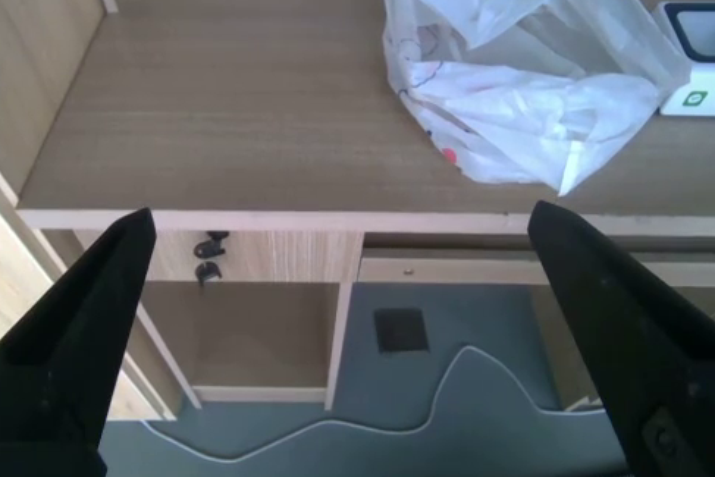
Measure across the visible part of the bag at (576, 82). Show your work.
True size ≈ 27.0 cm
Endpoints: (389, 82), (687, 82)
Size in the image = 687 − 389 = 298 px
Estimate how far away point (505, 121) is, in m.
0.390
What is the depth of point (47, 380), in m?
0.080
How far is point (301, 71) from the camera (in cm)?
53.7
